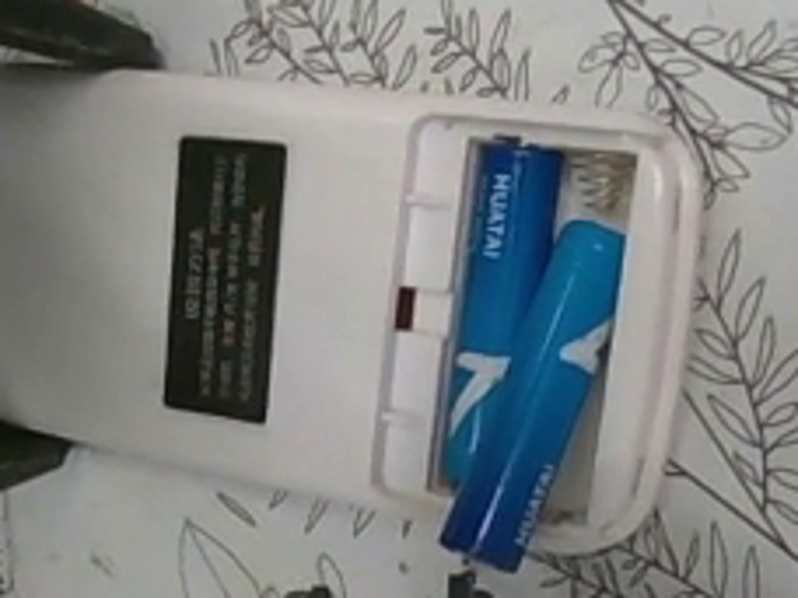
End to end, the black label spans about 4 centimetres.
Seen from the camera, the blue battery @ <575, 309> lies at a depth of 16 centimetres.
